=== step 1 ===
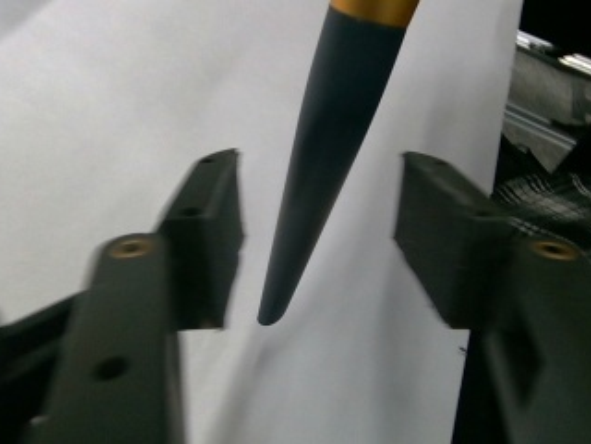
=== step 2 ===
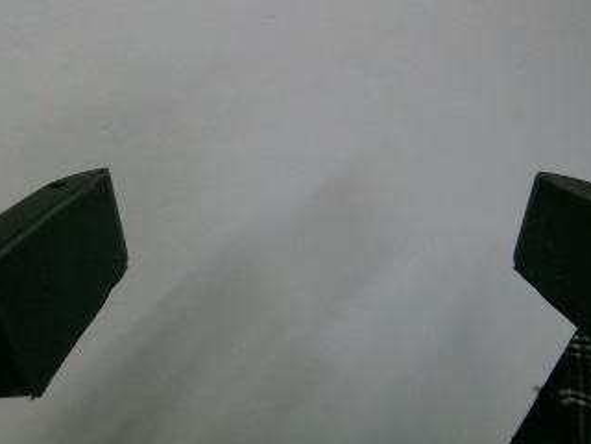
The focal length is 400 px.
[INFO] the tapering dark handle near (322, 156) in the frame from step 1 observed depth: 3 inches.
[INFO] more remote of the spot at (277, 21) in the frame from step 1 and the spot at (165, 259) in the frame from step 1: The spot at (277, 21) in the frame from step 1.
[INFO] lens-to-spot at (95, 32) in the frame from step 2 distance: 6 inches.
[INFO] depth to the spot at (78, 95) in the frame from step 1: 8 inches.
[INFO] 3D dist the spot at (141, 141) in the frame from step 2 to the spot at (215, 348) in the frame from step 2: 3 inches.
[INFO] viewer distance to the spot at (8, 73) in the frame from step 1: 7 inches.
